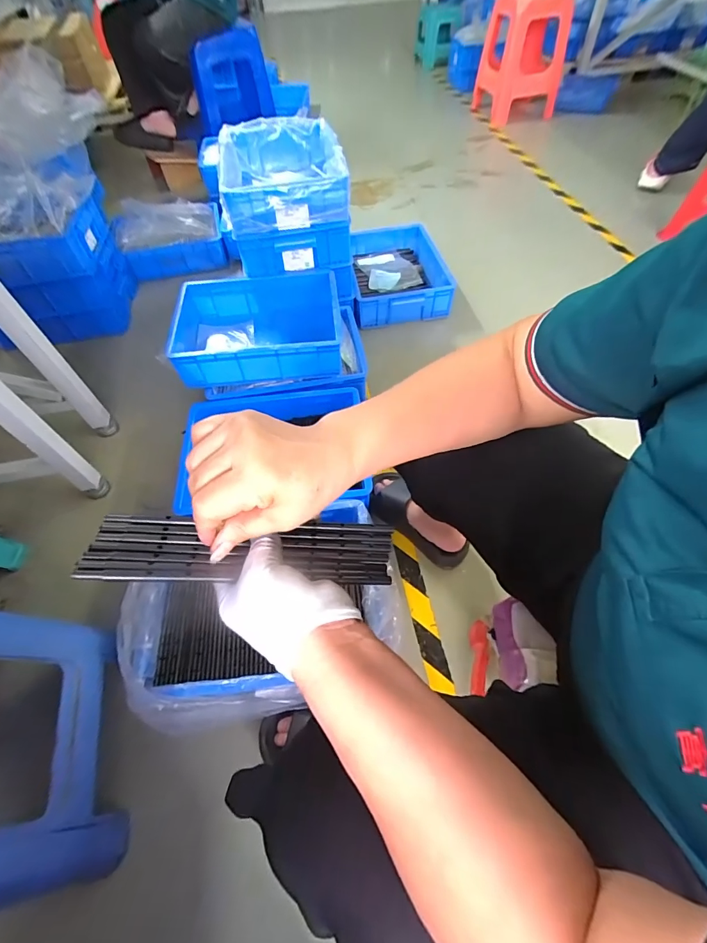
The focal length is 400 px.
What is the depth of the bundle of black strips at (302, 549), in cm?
30.7
